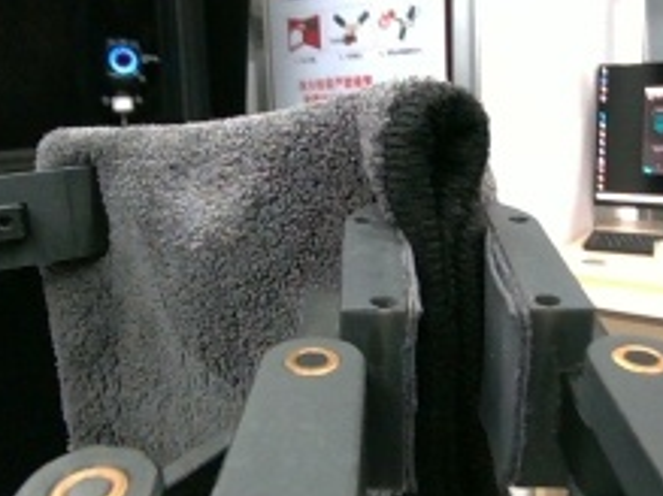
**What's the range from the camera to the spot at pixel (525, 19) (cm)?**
Depth: 136.4 cm.

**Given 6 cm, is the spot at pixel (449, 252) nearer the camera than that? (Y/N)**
N

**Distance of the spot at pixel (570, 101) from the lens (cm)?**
It's about 154.7 cm away.

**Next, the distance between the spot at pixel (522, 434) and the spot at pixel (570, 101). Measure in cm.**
I get 161.6 cm.

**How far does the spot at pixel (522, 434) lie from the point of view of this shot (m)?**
The camera is 0.079 m from the spot at pixel (522, 434).

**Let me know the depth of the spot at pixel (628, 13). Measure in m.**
Around 1.703 m.

